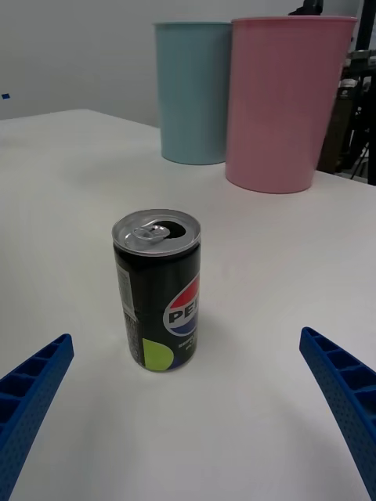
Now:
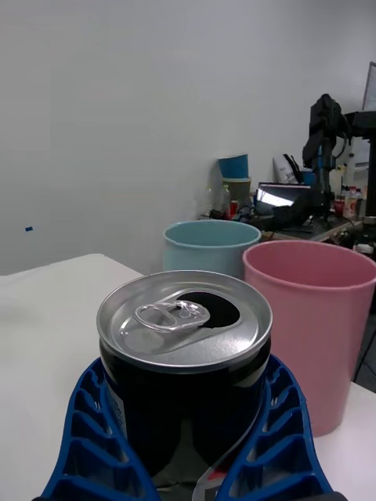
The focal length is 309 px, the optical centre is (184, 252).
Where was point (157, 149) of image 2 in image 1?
[139, 11]
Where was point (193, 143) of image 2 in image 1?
[179, 8]
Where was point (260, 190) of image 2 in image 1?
hidden
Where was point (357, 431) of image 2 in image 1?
[322, 191]
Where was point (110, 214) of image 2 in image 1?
[92, 88]
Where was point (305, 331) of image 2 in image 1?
[285, 72]
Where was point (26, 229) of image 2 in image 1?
[3, 96]
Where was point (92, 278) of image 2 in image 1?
[79, 122]
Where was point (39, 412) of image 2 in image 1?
[45, 186]
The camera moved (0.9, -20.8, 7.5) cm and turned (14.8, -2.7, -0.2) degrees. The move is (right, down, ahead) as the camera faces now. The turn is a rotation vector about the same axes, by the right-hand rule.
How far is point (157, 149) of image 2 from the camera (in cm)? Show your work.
In image 1: (139, 11)
Lens distortion: too large to triangulate
Estimated depth ≈ 174.6 cm
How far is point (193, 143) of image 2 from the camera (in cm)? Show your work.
In image 1: (179, 8)
Lens distortion: too large to triangulate
Estimated depth ≈ 191.7 cm
